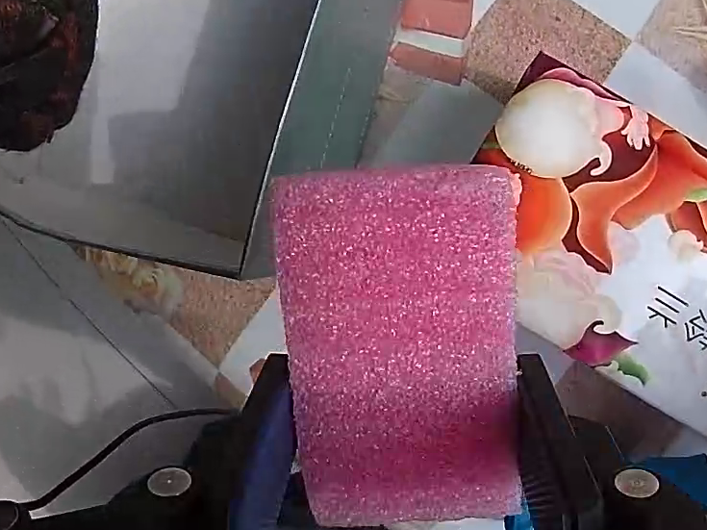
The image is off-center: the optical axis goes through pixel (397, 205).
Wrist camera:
Operator: Camera-frame coordinates of the tissue pack (x right, y down, z forward), in m?
Robot: (0.093, 0.020, 0.194)
Operator: Provide the 3D position vector of the pink sponge in the camera's frame, axes x right, y down, z forward, in m.
Robot: (-0.001, 0.020, 0.105)
